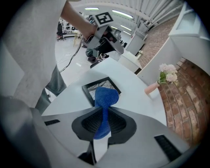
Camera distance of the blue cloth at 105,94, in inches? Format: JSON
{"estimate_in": 4.5}

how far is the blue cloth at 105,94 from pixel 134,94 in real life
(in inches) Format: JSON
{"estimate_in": 10.4}

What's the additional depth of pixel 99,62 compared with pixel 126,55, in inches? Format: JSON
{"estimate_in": 21.7}

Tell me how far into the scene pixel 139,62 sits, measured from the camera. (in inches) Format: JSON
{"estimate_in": 46.4}

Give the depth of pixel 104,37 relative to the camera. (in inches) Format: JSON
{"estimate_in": 5.8}

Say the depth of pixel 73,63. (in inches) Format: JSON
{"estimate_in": 49.2}

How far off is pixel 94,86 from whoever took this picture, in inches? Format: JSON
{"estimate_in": 8.0}

